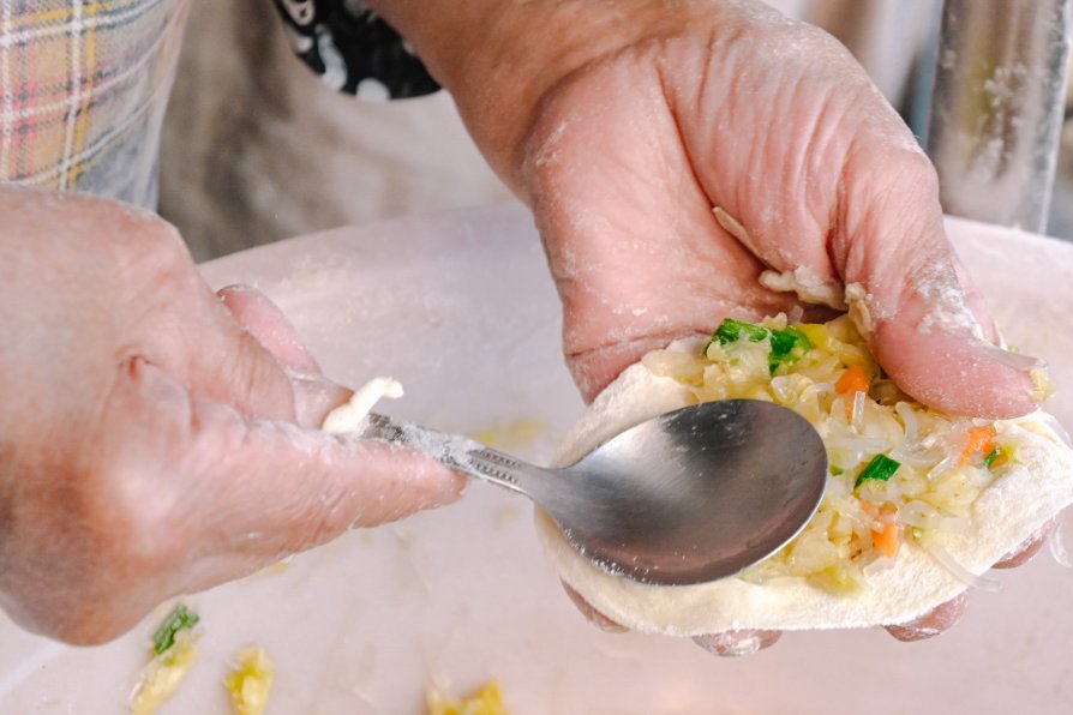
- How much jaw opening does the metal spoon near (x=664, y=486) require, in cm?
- 3.8 centimetres
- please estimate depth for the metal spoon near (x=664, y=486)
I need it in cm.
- 42.6 centimetres
